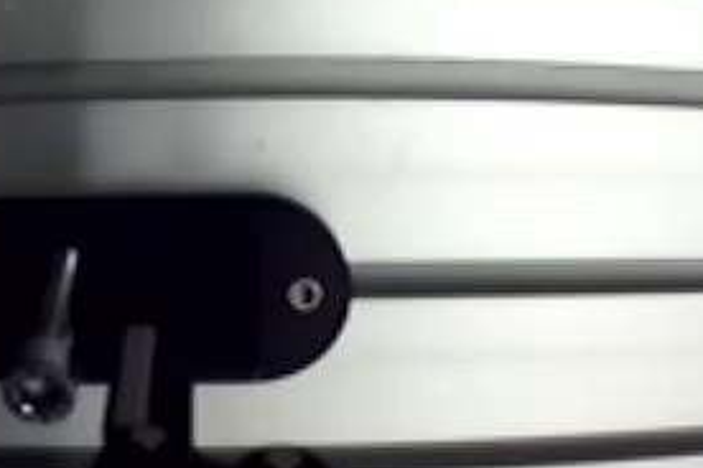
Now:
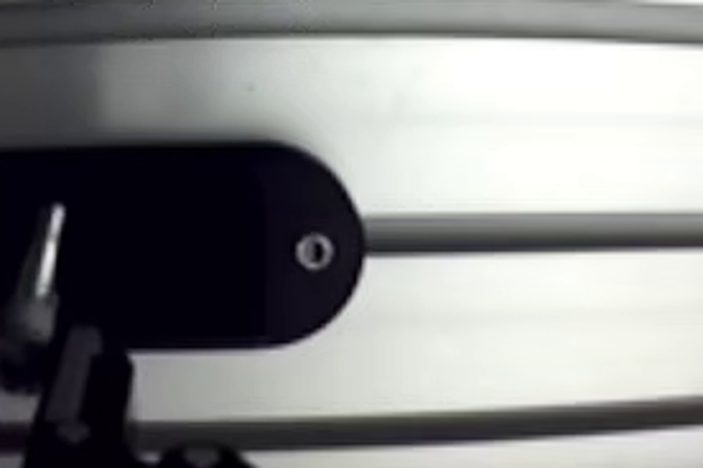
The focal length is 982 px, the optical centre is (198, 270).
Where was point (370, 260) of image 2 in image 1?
[358, 303]
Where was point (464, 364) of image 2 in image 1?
[450, 399]
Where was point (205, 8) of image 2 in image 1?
[215, 71]
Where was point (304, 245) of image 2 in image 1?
[295, 288]
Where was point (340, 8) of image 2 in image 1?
[339, 71]
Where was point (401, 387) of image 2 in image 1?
[391, 419]
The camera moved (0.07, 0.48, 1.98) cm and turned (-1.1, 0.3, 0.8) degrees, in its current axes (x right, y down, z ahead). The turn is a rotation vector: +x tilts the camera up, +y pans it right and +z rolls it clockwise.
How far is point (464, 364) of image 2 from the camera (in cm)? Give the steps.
Same point in image 1: (450, 399)
Lens distortion: too large to triangulate
Depth ≈ 22.8 cm
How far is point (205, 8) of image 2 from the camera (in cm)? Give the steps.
Same point in image 1: (215, 71)
Lens distortion: too large to triangulate
Depth ≈ 20.8 cm
